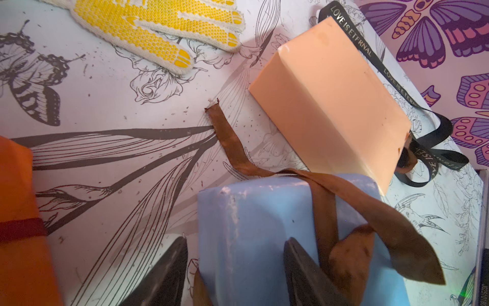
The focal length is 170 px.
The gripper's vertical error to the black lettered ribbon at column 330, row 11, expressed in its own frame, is 16.3 centimeters up.
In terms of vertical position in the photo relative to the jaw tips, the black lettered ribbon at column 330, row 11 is further up.
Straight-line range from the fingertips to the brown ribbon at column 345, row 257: 6.1 centimeters.
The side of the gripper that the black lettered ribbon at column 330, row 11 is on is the right.
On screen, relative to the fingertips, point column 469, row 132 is higher.
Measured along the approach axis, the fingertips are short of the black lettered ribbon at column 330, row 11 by 34.4 centimeters.
